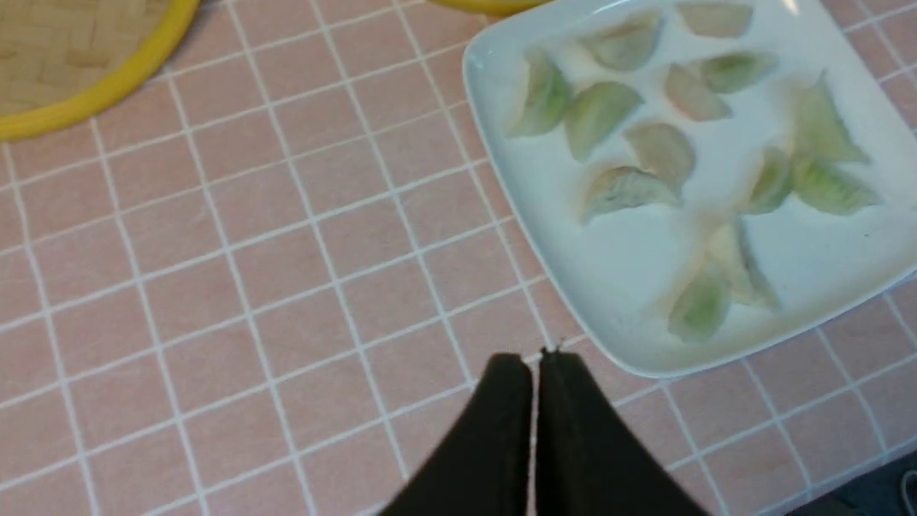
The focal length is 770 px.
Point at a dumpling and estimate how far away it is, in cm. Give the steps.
Pixel: (622, 46)
Edges: (618, 25), (637, 68)
Size in the image = √((637 − 618)² + (68 − 25)²) = 47 px
Physical size ≈ 2.9 cm
Depth = focal length × physical size / size in the image = 770 × 2.9 / 47 = 47.5 cm
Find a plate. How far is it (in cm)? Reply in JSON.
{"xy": [618, 262], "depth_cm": 42.8}
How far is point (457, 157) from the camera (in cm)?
45.0
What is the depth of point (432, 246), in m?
0.43
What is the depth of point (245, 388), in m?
0.40
